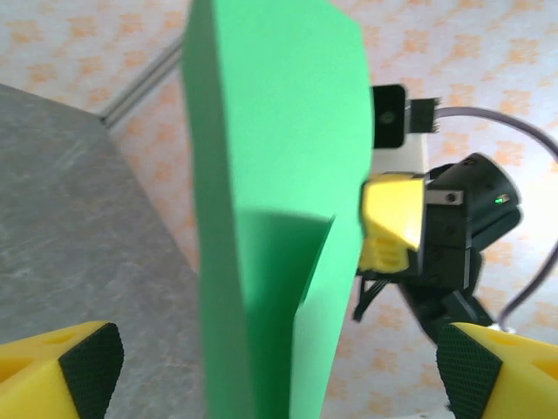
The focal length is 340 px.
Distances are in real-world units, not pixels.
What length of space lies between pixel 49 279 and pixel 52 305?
0.04m

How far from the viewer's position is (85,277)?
0.50 m

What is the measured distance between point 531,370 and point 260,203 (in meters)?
0.07

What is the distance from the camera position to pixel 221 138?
0.10 meters

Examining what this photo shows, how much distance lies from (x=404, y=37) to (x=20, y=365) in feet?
2.60

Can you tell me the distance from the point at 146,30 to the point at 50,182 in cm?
39.4

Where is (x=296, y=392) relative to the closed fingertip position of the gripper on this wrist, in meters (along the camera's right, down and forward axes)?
(0.005, 0.018, 0.005)

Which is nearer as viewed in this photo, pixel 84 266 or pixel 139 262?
pixel 84 266

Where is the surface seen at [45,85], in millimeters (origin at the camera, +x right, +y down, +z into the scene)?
(-467, -253, 692)

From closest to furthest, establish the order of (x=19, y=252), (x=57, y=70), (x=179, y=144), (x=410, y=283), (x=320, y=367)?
(x=320, y=367)
(x=410, y=283)
(x=19, y=252)
(x=57, y=70)
(x=179, y=144)

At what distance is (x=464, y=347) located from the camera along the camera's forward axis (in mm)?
81

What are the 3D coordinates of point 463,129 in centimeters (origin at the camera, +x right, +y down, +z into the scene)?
(37.0, -15.8, 66.9)

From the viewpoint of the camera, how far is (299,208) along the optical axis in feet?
0.38

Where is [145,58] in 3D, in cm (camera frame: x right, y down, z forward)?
(-30.4, -35.4, 79.8)

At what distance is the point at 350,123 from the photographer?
5.64 inches

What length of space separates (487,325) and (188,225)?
667 mm

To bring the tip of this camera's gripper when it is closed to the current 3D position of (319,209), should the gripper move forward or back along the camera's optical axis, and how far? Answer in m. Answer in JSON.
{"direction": "forward", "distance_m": 0.031}

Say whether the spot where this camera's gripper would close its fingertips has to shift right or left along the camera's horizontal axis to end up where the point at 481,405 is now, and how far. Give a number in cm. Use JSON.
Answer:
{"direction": "right", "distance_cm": 4.4}

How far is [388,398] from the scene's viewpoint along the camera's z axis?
0.71m

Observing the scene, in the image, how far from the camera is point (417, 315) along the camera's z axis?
299 mm

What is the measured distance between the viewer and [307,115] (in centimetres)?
12.3

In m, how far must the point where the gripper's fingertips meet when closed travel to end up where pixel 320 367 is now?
0.03

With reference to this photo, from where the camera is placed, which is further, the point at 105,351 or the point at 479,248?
the point at 479,248

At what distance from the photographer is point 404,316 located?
0.70 m

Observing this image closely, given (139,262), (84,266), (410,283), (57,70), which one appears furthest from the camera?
(57,70)

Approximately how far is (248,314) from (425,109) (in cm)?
19.1

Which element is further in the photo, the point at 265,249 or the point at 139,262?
the point at 139,262
